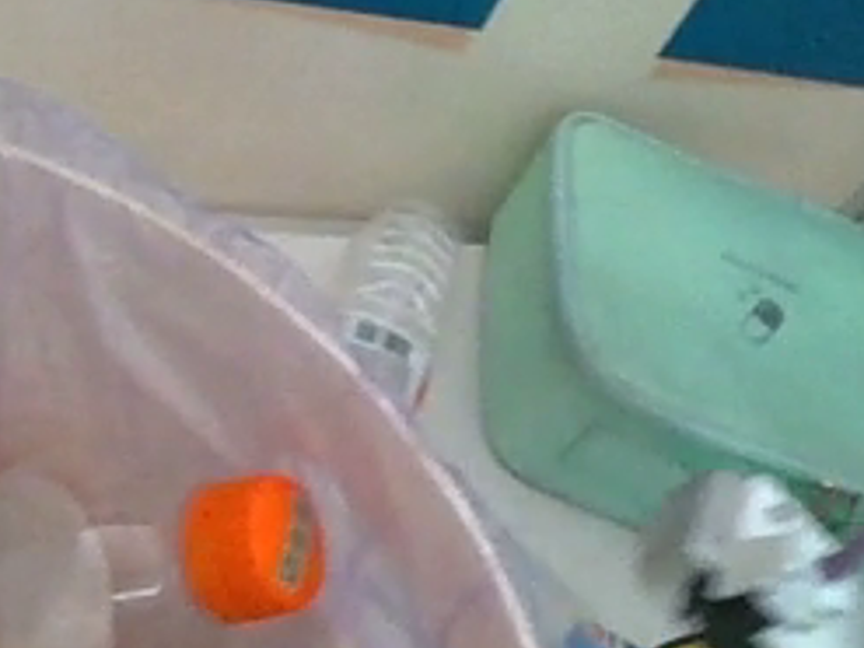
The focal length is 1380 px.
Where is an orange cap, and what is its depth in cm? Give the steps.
Pixel: (253, 548)
Opposite edges: (182, 560), (320, 537)
Apparent span = sqrt((320 - 182)^2 + (560 - 537)^2) = 140 px
Actual span: about 3.0 cm
Distance from the camera = focal length * actual span / apparent span = 1380 * 3.0 / 140 = 29.6 cm
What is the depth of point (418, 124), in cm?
78.0
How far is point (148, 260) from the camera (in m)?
0.289
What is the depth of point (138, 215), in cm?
28.5
